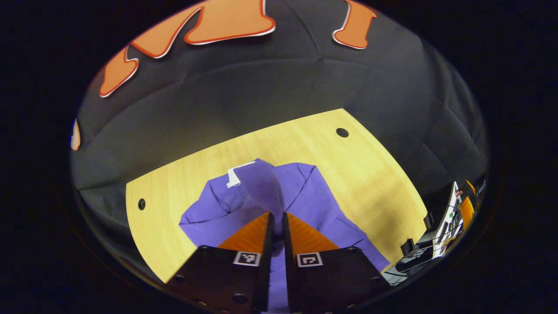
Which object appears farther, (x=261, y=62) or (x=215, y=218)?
(x=215, y=218)

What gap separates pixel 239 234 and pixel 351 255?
0.280ft

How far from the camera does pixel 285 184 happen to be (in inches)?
16.14

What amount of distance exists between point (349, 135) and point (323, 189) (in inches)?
12.09

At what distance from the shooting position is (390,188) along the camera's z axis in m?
0.387

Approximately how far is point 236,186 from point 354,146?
0.460 metres

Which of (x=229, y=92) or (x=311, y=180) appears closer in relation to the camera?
(x=229, y=92)

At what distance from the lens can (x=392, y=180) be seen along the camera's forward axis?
40.3cm

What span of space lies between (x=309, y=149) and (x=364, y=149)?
0.235m

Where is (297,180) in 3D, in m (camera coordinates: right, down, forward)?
(0.057, 0.071, 0.417)

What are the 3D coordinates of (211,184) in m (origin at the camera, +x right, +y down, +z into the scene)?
(-0.213, 0.088, 0.401)

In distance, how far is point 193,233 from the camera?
1.014 feet

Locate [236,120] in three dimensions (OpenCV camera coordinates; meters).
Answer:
(-0.130, -0.140, 0.404)

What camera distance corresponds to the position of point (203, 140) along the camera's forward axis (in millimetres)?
420

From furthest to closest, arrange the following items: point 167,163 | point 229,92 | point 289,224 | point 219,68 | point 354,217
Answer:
point 167,163 > point 354,217 > point 229,92 > point 219,68 > point 289,224

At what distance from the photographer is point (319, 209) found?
0.352 meters

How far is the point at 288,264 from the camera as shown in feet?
0.197

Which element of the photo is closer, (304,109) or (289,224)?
(289,224)

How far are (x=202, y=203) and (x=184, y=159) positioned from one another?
8.94 inches

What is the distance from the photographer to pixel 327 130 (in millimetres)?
538

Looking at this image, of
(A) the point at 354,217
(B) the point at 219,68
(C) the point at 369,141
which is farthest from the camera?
(C) the point at 369,141

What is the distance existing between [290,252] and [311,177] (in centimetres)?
35.2

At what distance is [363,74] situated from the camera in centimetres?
36.7
